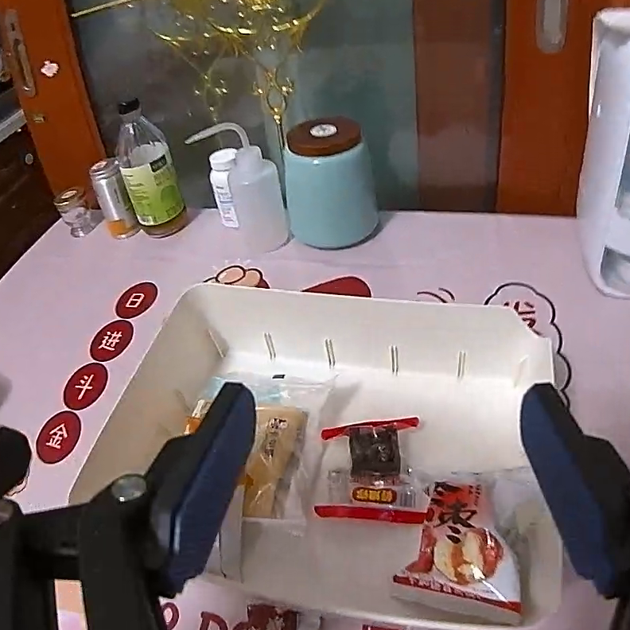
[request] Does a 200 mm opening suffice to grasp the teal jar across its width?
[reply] Yes.
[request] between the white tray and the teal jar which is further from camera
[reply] Farther: the teal jar
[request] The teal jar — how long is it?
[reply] Around 155 mm long.
